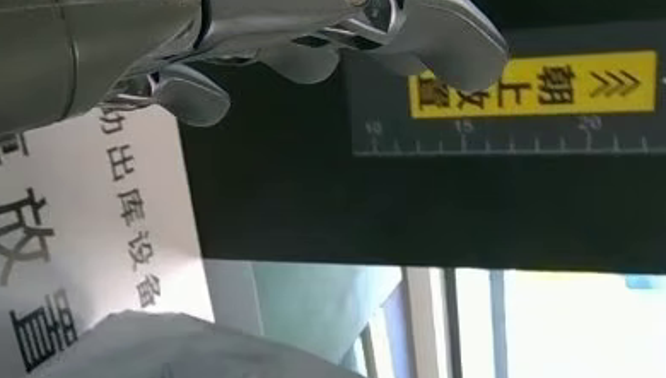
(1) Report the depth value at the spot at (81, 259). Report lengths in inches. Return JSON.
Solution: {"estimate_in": 12.1}
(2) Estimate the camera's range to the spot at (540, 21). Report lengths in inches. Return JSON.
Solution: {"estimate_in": 11.5}
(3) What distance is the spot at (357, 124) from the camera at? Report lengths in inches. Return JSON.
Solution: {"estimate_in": 13.1}
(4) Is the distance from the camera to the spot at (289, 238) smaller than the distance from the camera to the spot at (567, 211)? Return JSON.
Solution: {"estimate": false}
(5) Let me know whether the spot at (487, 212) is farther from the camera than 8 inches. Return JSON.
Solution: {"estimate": true}
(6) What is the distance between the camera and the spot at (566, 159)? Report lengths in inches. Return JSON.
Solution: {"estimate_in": 11.8}
